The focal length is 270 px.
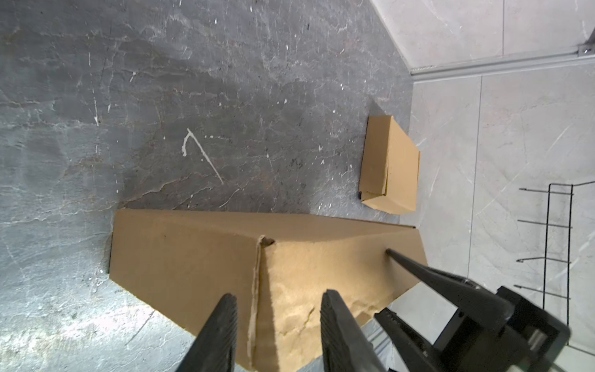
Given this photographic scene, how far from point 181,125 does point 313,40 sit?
0.848 ft

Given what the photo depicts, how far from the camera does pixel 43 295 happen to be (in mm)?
179

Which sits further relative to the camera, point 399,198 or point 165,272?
point 399,198

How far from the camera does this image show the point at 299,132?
1.284 feet

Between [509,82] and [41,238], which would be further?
[509,82]

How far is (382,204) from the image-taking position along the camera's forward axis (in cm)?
62.6

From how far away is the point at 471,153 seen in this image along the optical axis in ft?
2.699

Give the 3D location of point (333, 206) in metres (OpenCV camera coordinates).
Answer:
(0.064, 0.033, 0.502)

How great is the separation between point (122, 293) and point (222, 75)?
211 mm

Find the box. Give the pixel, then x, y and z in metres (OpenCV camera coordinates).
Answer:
(188, 261), at (-0.061, 0.038, 0.148)

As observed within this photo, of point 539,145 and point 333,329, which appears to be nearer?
point 333,329

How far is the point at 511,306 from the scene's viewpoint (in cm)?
18.6

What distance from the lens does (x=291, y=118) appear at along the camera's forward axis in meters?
0.375

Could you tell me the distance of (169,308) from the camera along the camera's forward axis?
6.15 inches

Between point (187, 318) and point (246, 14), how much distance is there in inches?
11.33

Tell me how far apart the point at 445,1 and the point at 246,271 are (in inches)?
28.19

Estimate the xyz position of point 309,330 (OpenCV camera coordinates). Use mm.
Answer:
(5, 62, 132)

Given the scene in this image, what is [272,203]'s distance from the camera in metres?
0.362
